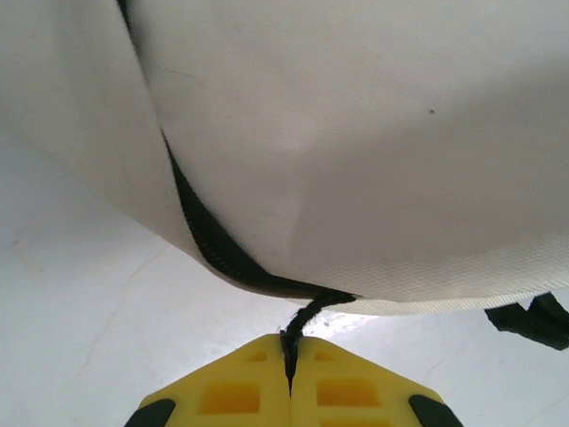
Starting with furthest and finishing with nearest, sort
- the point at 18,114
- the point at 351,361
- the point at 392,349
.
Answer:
the point at 392,349, the point at 18,114, the point at 351,361

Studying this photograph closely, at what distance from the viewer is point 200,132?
0.508 ft

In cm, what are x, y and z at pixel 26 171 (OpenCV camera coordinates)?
(-10.0, -1.6, 14.4)

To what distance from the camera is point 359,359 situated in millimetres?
77

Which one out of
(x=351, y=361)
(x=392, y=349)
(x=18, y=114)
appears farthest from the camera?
(x=392, y=349)

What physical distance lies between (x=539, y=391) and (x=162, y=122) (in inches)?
9.60

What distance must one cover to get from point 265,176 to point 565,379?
20.8 cm

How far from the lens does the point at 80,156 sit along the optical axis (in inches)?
5.71

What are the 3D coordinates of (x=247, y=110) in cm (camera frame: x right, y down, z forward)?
(-1.5, -4.3, 15.6)

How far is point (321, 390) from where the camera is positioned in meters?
0.07

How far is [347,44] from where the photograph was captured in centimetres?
15.7

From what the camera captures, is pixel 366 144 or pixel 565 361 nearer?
pixel 366 144

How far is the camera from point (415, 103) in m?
0.16

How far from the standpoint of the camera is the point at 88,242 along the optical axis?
15.2 cm

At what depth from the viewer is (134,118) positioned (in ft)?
0.48

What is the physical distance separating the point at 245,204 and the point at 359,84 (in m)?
0.07

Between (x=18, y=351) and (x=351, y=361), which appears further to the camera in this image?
(x=18, y=351)

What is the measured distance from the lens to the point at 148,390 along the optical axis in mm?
163

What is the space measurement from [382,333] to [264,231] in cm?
8.3

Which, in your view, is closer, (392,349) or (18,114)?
(18,114)

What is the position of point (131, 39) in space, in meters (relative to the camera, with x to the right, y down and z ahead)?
(-0.059, -0.067, 0.145)

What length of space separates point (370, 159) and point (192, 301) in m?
0.10

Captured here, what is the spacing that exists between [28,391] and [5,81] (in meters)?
0.12
